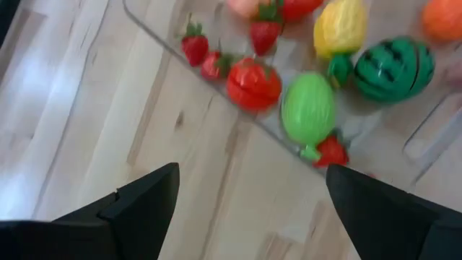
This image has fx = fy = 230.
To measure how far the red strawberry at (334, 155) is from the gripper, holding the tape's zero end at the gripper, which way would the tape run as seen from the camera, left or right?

Right.

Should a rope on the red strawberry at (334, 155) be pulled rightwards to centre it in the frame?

No.

